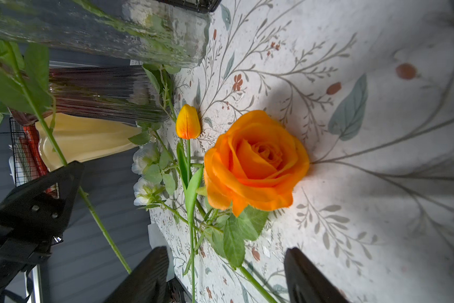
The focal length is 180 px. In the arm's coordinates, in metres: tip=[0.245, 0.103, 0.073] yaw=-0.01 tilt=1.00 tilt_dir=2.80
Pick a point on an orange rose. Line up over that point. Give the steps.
Orange rose: pixel (257, 160)
Spot straight below the gripper: (305, 217)
Offset right in the image ≈ -0.011 m
Offset up in the image ≈ 0.044 m
Image right, in the arm's axes = (cos(yaw), sin(yaw)) = (cos(-0.01), sin(-0.01)) = (1.000, -0.010)
Image up, in the arm's axes = (-sin(yaw), cos(yaw)) = (0.010, 1.000)
Move = offset right · image right + offset up · image up = -0.011 · (1.000, -0.010) + 0.044 · (0.010, 1.000) = (-0.011, 0.044) m
Goal = tip + move = (0.245, 0.103) + (-0.011, 0.044) = (0.234, 0.147) m
Distance to move = √((-0.011)² + 0.044²) = 0.045 m
Lined up before the move (within 0.02 m)? 0.045 ≥ 0.02, so no
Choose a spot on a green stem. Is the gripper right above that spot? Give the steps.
Green stem: pixel (246, 274)
Spot straight below the gripper: (305, 217)
Offset right in the image ≈ -0.058 m
Offset up in the image ≈ -0.088 m
Image right, in the arm's axes = (cos(yaw), sin(yaw)) = (cos(-0.01), sin(-0.01)) = (1.000, -0.010)
Image up, in the arm's axes = (-sin(yaw), cos(yaw)) = (0.010, 1.000)
Move = offset right · image right + offset up · image up = -0.058 · (1.000, -0.010) + (-0.088) · (0.010, 1.000) = (-0.059, -0.087) m
Goal = tip + move = (0.245, 0.103) + (-0.059, -0.087) = (0.186, 0.016) m
Distance to move = √((-0.059)² + (-0.087)²) = 0.105 m
Lined up (within 0.02 m)? 0.105 ≥ 0.02, so no
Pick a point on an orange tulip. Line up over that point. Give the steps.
Orange tulip: pixel (188, 130)
Spot straight below the gripper: (305, 217)
Offset right in the image ≈ -0.165 m
Offset up in the image ≈ 0.052 m
Image right, in the arm's axes = (cos(yaw), sin(yaw)) = (cos(-0.01), sin(-0.01)) = (1.000, -0.010)
Image up, in the arm's axes = (-sin(yaw), cos(yaw)) = (0.010, 1.000)
Move = offset right · image right + offset up · image up = -0.165 · (1.000, -0.010) + 0.052 · (0.010, 1.000) = (-0.164, 0.054) m
Goal = tip + move = (0.245, 0.103) + (-0.164, 0.054) = (0.081, 0.157) m
Distance to move = √((-0.164)² + 0.054²) = 0.173 m
Lined up before the move (within 0.02 m)? 0.173 ≥ 0.02, so no
